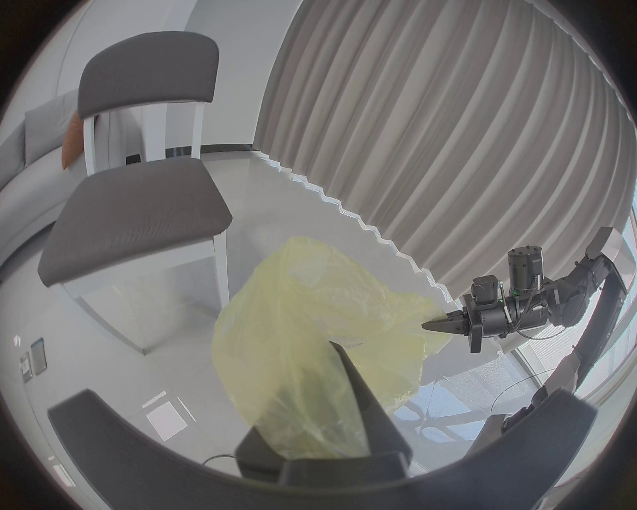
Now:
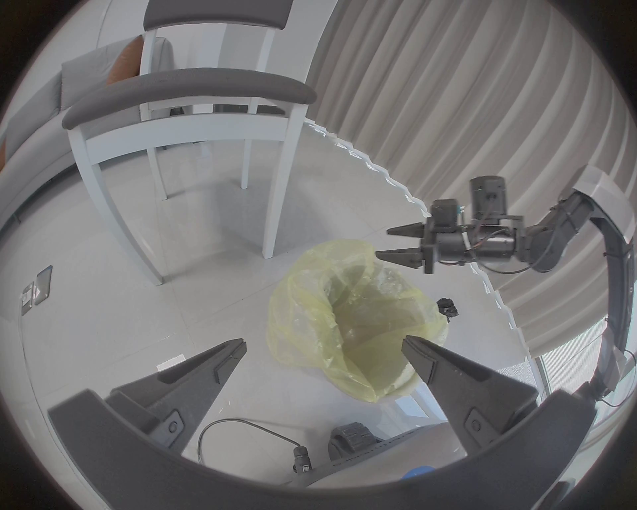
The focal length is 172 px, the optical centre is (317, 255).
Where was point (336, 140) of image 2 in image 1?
[291, 175]
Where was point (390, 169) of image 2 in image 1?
[343, 199]
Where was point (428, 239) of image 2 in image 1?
moved
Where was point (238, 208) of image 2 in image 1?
[197, 273]
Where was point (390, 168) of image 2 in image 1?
[343, 198]
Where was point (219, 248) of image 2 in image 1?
[186, 318]
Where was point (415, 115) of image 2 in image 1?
[363, 145]
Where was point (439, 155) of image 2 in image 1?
[387, 183]
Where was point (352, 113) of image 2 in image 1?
[303, 147]
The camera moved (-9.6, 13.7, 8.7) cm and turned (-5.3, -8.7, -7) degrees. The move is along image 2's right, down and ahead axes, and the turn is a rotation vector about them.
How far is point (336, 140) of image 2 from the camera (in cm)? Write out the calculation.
Match in image 1: (291, 175)
Lens distortion: too large to triangulate
Estimated depth ≈ 148.9 cm
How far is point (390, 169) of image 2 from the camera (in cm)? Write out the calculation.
Match in image 1: (343, 199)
Lens distortion: too large to triangulate
Estimated depth ≈ 126.0 cm
